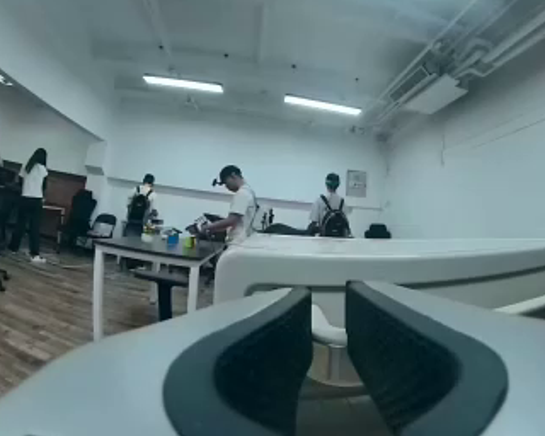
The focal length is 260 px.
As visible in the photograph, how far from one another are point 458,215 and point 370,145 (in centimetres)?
243.0

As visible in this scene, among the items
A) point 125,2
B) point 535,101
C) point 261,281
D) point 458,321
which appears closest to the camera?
point 458,321

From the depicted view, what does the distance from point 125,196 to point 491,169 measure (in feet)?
18.312

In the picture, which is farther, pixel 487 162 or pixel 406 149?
pixel 406 149

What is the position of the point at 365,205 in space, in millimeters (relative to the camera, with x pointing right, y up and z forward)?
(1791, 212, 4790)

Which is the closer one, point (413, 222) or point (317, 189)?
point (413, 222)

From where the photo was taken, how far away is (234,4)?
2350 mm

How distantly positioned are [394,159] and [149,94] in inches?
188.01

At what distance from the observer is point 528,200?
1.817 metres

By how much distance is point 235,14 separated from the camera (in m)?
2.513

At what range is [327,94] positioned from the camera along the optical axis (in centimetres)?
372.2

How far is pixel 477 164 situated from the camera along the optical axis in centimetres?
251.6

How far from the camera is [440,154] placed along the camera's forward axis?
322.4 centimetres

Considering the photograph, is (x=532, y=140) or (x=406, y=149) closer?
(x=532, y=140)

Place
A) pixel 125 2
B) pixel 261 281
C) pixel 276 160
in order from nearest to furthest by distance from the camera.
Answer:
pixel 261 281, pixel 125 2, pixel 276 160

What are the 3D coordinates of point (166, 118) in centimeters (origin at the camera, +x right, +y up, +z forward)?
(-197.3, 171.3, 434.8)

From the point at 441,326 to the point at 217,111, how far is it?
16.016ft

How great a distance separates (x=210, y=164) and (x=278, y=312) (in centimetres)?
461.8

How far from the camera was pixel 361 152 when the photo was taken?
471.8cm

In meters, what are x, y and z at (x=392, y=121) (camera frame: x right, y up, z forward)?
(2.259, 1.787, 4.264)

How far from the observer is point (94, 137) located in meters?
4.053

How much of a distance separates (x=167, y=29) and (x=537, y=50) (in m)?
4.602

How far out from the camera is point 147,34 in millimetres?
2953
